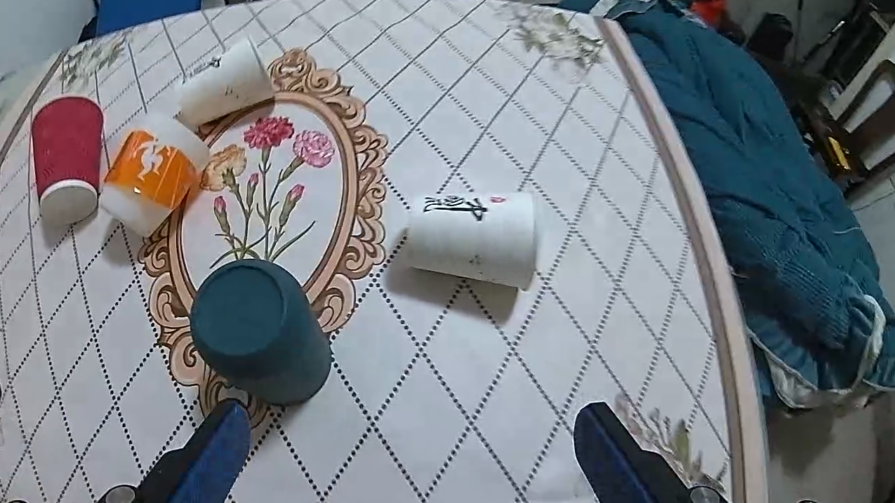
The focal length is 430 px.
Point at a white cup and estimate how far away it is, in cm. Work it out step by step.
Position in the image: (474, 236)
Edges: (408, 225), (536, 242)
Apparent size = √((536 − 408)² + (242 − 225)²) = 129 px
True size ≈ 8.6 cm
Distance from the camera = focal length × true size ÷ apparent size = 430 × 8.6 ÷ 129 = 28.7 cm
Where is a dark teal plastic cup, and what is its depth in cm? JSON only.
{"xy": [255, 330], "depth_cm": 20.0}
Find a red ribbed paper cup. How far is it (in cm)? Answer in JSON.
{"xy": [68, 125], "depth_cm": 29.6}
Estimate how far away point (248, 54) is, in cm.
33.7
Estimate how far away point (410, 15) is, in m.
0.476
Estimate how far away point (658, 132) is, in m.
0.425
